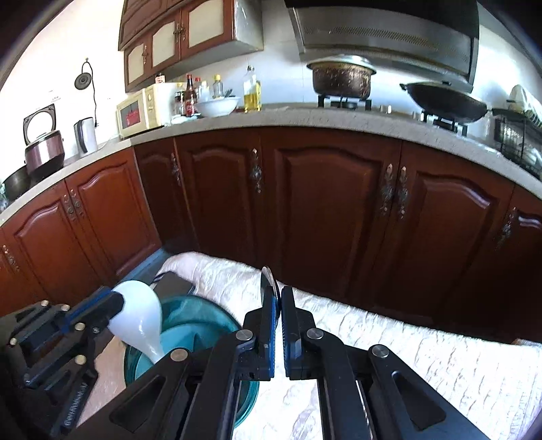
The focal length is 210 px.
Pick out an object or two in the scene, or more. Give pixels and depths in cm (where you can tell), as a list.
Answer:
- teal cup (200,311): 17.3 cm
- white spoon (139,318): 13.5 cm
- metal spoon (267,278)

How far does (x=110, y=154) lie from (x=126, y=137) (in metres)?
0.468

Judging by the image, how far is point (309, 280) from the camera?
80.6 cm

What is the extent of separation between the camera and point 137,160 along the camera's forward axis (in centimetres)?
88.7

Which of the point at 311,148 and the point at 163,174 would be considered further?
the point at 163,174

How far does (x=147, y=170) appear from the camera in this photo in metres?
0.884

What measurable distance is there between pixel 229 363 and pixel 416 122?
603 mm

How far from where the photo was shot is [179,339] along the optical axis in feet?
0.572

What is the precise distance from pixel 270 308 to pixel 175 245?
1193mm

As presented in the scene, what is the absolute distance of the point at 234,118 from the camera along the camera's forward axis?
1.797 ft

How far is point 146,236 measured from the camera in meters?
1.110

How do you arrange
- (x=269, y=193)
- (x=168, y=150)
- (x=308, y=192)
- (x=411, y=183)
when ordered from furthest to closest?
(x=168, y=150)
(x=269, y=193)
(x=308, y=192)
(x=411, y=183)

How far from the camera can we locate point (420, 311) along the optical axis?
629 mm

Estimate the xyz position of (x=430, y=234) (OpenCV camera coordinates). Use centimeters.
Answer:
(45.6, -1.9, 48.3)

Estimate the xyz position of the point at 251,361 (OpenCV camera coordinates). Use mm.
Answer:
(-8, 46, 70)

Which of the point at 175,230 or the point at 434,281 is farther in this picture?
the point at 175,230

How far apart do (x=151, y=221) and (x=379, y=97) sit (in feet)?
4.697

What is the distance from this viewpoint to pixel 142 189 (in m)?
0.992
